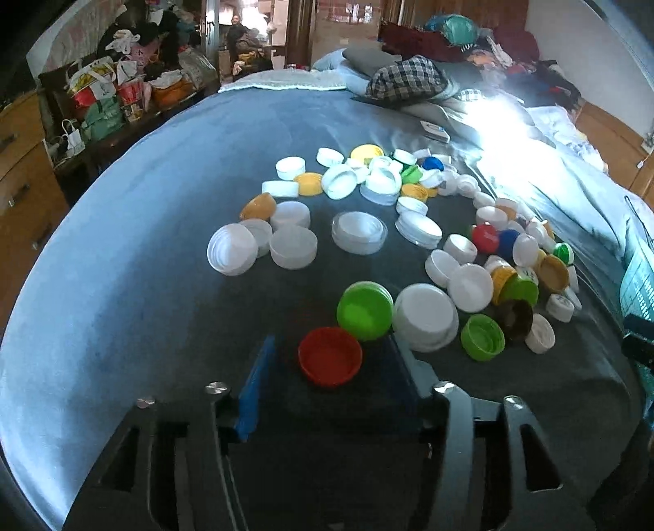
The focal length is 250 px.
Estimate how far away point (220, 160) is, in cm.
25.2
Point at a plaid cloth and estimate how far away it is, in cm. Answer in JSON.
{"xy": [405, 80], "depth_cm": 50.8}
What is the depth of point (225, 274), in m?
0.150
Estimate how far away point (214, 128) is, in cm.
32.7
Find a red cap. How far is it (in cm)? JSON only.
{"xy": [330, 362], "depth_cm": 11.7}
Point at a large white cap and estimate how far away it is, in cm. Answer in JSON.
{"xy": [425, 317], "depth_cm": 12.8}
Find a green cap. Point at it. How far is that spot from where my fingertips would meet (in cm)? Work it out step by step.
Where the fingertips would meet: at (326, 341), depth ≈ 13.1 cm
Green cap: at (365, 311), depth ≈ 12.4 cm
Forward = object depth - fingertip depth = 12.4 - 13.1 = -0.7 cm
Right of the fingertips ≈ 1.9 cm
Down from the fingertips ≈ -1.7 cm
Total distance = √(forward² + right² + down²) = √((-0.7)² + 1.9² + (-1.7)²) = 2.6 cm
